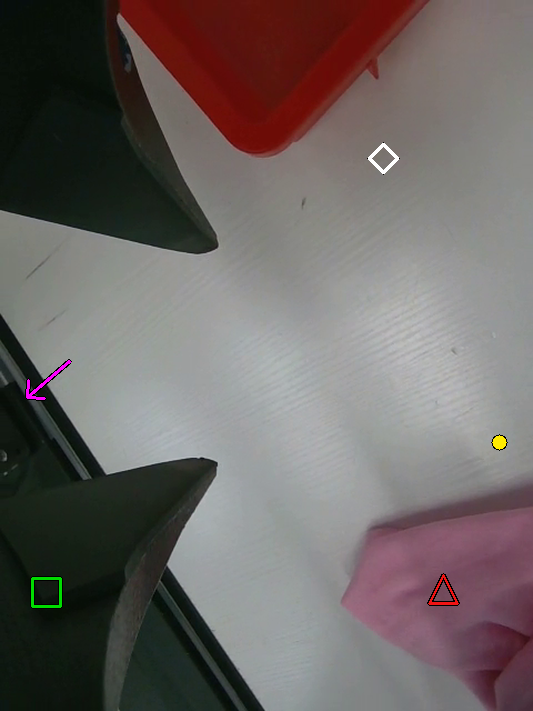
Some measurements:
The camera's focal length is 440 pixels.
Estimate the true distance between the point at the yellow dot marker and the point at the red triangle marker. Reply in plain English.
A string stretched from the point at the yellow dot marker to the point at the red triangle marker would measure 11.4 centimeters.
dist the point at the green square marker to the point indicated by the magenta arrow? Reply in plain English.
In the real scene, the point at the green square marker and the point indicated by the magenta arrow are separated by 37.4 centimeters, point to point.
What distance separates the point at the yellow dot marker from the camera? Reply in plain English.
The distance from the camera to the point at the yellow dot marker is 27.4 centimeters.
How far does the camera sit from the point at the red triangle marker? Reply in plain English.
The picture puts the point at the red triangle marker at a depth of 29.9 centimeters.
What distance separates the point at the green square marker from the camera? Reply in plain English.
From the viewpoint of this photo, the point at the green square marker is 6.5 centimeters away.
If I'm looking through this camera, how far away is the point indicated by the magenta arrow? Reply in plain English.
The scene depth at the point indicated by the magenta arrow is 39.6 centimeters.
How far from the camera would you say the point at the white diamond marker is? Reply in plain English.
The distance between the lens and the point at the white diamond marker is 25.6 centimeters.
